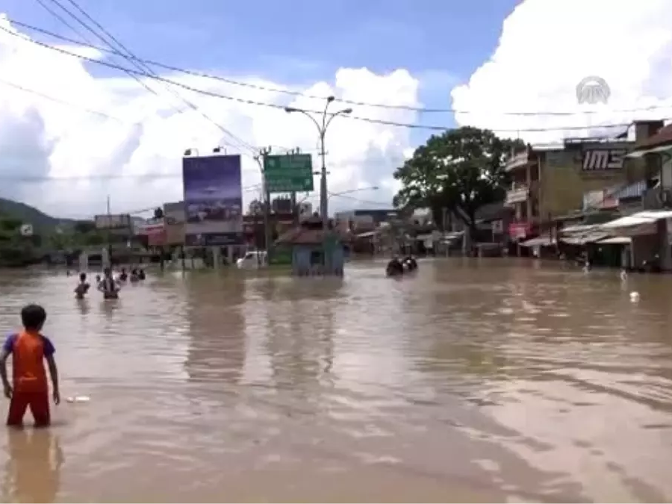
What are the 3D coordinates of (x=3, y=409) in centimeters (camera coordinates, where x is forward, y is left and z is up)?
(1141, 375, -178)

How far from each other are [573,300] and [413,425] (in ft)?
66.5

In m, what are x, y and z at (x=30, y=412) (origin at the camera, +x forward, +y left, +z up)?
(10.26, 3.09, -1.63)

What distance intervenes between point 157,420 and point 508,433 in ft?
11.9

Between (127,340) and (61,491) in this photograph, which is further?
(127,340)

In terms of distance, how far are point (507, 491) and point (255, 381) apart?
6468 millimetres

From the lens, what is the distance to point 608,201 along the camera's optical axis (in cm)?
5768

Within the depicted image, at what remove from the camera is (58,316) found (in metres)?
27.2

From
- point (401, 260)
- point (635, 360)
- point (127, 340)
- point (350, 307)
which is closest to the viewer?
point (635, 360)

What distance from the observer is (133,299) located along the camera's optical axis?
3461cm

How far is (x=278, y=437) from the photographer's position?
972cm

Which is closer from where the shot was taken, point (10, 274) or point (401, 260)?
point (401, 260)

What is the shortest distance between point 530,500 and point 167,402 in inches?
227

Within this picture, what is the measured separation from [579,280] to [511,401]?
31517mm

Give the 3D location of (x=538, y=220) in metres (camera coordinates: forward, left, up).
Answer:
(76.23, -14.91, 2.31)

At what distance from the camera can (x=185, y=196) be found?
222 feet

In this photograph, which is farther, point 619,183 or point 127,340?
point 619,183

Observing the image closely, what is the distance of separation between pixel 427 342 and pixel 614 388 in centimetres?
625

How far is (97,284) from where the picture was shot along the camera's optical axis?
4471cm

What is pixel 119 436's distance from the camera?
988cm

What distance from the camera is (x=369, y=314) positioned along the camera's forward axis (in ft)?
83.9

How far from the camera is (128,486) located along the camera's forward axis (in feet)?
25.7

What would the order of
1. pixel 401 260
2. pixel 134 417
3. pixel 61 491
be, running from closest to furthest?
1. pixel 61 491
2. pixel 134 417
3. pixel 401 260
